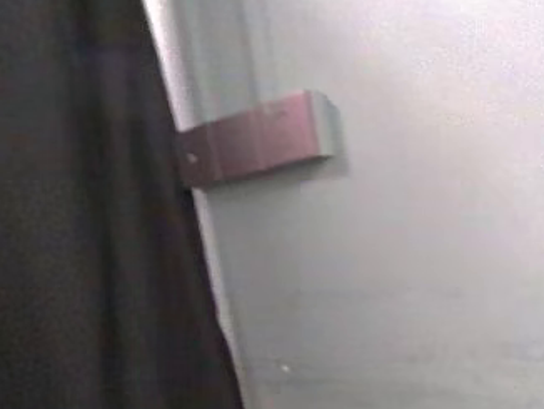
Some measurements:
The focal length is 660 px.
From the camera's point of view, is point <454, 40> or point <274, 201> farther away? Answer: point <274, 201>
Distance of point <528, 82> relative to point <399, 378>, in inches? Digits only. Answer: 15.9
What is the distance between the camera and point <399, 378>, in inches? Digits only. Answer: 33.5
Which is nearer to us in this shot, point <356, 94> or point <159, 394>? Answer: point <356, 94>
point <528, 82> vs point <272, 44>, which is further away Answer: point <272, 44>
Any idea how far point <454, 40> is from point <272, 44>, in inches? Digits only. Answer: 10.5
